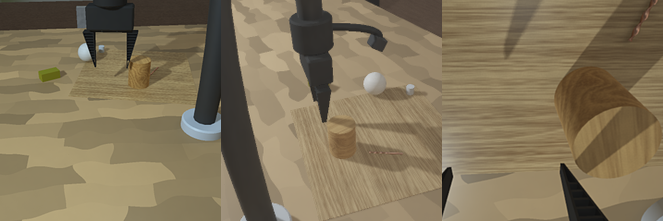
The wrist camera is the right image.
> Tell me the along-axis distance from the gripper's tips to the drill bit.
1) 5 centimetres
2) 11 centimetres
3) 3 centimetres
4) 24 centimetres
1)
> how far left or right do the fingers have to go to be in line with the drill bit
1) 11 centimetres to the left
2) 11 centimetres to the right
2)
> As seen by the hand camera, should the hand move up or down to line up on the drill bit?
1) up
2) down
1)
